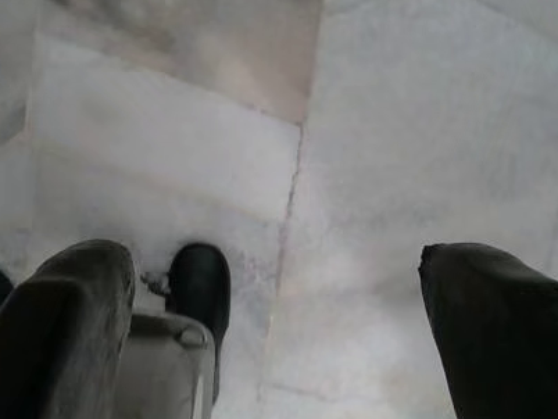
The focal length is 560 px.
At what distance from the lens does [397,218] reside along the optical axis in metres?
0.654

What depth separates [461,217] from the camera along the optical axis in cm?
66.1

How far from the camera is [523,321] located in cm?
7.0

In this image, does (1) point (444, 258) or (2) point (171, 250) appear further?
(2) point (171, 250)

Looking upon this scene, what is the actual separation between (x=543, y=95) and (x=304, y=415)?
46.6cm

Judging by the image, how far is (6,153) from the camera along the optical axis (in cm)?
60.8

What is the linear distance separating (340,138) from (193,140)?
16.7cm

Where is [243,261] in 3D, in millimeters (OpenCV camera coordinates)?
(-41, 60, 636)

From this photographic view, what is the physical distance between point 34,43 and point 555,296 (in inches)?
25.51

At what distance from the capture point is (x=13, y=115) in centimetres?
60.9

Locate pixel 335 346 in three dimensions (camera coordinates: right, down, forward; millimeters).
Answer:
(64, 159, 649)

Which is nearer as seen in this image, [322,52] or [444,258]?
[444,258]

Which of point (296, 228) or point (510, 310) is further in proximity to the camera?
point (296, 228)

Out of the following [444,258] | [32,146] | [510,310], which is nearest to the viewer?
[510,310]

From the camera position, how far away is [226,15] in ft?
2.065

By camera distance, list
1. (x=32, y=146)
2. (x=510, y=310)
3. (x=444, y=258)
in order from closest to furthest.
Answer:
(x=510, y=310) → (x=444, y=258) → (x=32, y=146)

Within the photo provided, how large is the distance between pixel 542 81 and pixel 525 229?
0.572 ft

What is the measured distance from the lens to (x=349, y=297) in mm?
650

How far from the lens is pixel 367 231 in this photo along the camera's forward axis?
650mm

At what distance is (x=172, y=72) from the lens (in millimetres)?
625

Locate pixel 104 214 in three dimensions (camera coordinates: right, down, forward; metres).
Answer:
(-0.196, 0.006, 0.619)

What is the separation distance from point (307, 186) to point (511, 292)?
56.8 centimetres

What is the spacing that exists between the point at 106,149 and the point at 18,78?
12.3 cm
